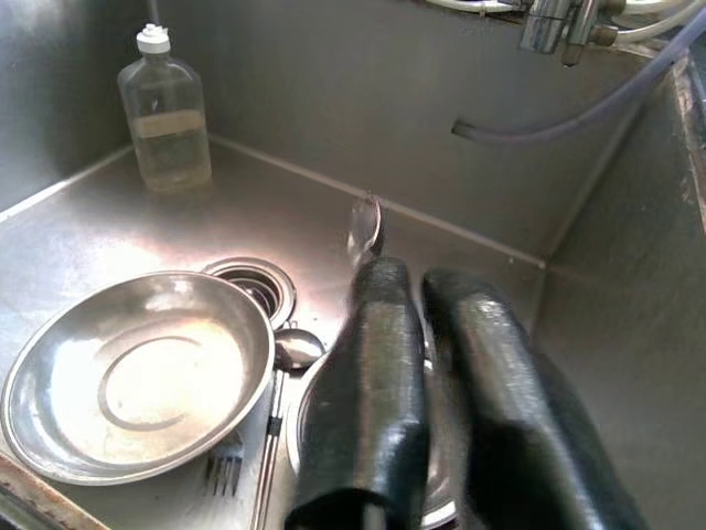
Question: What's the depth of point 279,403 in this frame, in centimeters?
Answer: roughly 36.0 cm

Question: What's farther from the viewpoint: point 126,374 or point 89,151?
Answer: point 89,151

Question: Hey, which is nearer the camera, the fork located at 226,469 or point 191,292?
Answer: the fork located at 226,469

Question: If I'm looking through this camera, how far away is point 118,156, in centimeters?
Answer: roughly 54.3 cm

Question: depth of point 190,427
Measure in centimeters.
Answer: roughly 33.5 cm

